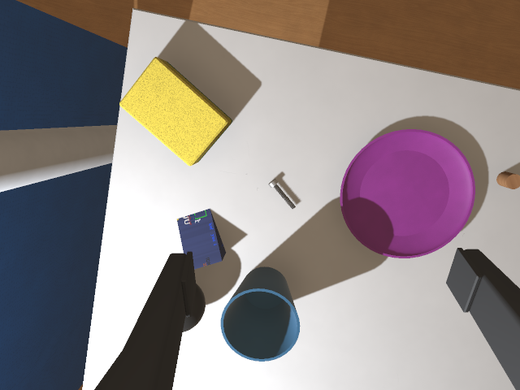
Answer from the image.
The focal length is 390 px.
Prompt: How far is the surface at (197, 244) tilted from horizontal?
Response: 27°.

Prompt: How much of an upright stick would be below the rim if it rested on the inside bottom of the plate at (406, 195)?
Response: 1 cm.

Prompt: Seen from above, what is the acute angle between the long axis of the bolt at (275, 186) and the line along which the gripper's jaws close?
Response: 50°.

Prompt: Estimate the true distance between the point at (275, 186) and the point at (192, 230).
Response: 12 cm.

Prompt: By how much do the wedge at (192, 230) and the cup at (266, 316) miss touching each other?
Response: 4 cm.

